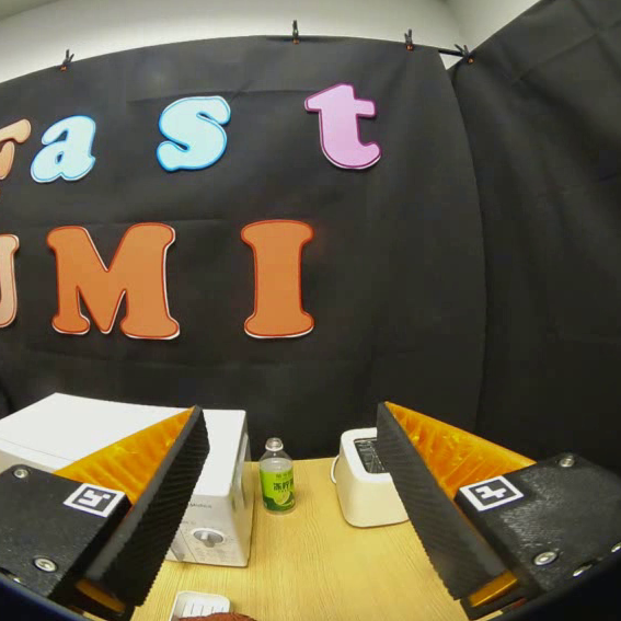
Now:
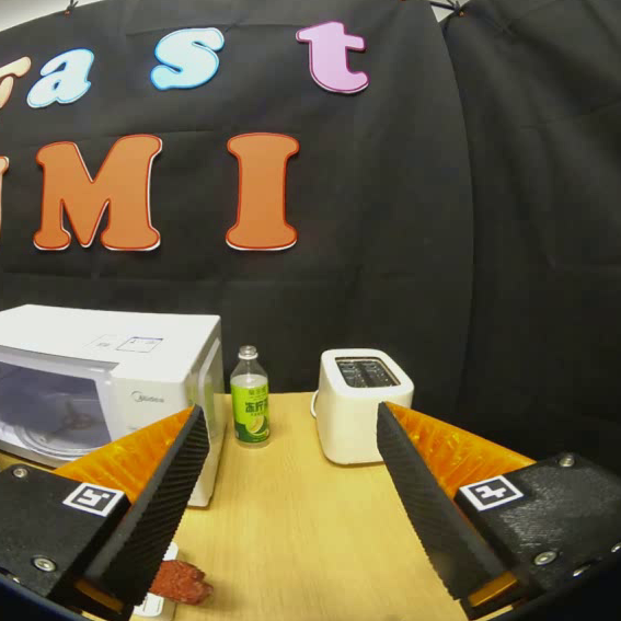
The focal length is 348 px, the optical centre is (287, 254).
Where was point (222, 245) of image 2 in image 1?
[241, 334]
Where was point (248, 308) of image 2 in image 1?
[269, 391]
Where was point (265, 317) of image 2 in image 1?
[286, 398]
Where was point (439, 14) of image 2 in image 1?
[447, 62]
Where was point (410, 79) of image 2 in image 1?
[422, 147]
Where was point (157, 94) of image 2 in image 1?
[165, 176]
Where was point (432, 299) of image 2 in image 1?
[445, 371]
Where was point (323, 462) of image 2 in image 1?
[343, 525]
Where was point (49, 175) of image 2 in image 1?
[62, 261]
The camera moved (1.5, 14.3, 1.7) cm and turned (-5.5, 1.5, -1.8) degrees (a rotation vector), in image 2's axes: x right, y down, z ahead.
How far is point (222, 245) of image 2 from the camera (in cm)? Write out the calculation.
In image 1: (241, 334)
Lens distortion: too large to triangulate
Depth by eye: about 73.5 cm
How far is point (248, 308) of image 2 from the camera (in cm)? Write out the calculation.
In image 1: (269, 391)
Lens distortion: too large to triangulate
Depth by eye: about 74.2 cm
